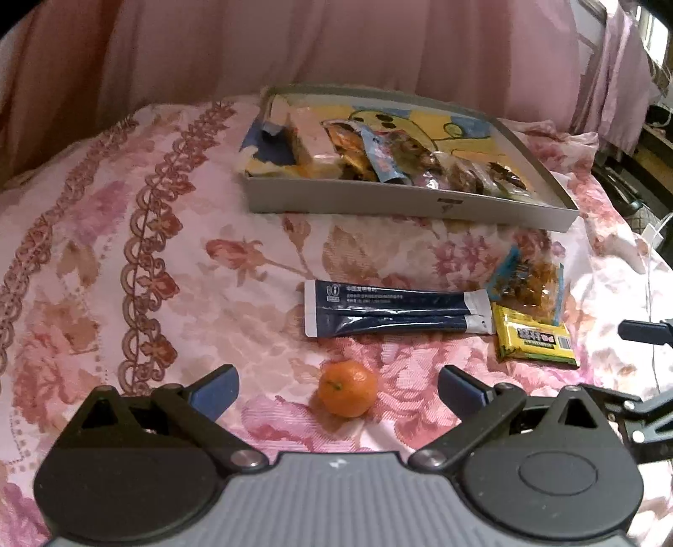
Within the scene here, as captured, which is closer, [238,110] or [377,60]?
[238,110]

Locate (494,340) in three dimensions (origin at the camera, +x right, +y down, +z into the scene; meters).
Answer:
(0.141, 0.043, 0.257)

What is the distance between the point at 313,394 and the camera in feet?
0.661

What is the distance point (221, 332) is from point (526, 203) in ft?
0.949

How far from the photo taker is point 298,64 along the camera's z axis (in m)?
0.457

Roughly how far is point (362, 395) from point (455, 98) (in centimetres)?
64.8

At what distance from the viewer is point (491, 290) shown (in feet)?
0.921

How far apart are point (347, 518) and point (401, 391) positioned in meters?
0.177

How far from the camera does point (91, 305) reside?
0.191 metres

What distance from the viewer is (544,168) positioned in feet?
1.048

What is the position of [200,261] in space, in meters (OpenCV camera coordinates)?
(-0.103, -0.024, 0.217)

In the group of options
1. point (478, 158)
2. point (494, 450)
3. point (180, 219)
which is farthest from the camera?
point (478, 158)

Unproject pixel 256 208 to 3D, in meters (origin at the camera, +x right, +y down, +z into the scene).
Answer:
(-0.066, -0.068, 0.240)

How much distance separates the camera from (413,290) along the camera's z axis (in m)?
0.256

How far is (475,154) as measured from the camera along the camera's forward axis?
36.7 cm

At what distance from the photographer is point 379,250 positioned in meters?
0.256

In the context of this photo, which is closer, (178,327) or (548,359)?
(178,327)

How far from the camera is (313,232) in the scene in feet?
0.805

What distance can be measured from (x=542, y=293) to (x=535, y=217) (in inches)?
3.09

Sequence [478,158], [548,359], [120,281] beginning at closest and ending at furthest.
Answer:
[120,281], [548,359], [478,158]

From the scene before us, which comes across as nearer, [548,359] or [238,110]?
[548,359]

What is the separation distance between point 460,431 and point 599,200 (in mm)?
558

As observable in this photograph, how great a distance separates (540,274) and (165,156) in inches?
15.85
